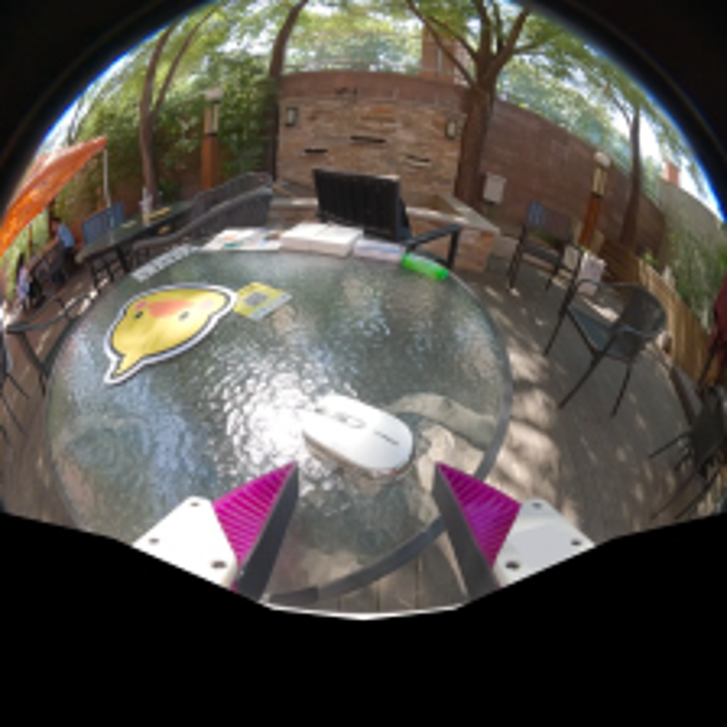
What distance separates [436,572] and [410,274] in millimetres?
891

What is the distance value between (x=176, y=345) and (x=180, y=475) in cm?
18.8

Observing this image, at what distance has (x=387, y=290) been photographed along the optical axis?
0.458 meters

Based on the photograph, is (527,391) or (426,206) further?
(426,206)

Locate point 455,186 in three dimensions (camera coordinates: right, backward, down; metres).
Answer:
(1.345, -3.411, -2.572)

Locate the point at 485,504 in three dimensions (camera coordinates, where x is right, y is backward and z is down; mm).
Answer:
(53, -105, 62)

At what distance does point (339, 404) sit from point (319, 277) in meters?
0.290

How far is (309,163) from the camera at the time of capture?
3.294 metres

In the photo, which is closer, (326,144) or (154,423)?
(154,423)

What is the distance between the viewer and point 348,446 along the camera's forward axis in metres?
0.222

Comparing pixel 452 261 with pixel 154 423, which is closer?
pixel 154 423

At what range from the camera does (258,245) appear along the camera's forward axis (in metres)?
0.575

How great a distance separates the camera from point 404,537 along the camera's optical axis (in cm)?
18.5

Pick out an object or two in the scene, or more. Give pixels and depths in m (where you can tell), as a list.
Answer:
- flat yellow mat [163, 329]: 0.333 m
- glass table [245, 407]
- mouse [358, 433]: 0.230 m
- dark laptop [361, 209]: 1.002 m

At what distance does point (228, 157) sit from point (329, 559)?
13.449ft

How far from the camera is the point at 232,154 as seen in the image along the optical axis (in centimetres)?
258.4

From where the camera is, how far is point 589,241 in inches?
109.15

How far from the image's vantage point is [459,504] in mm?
103
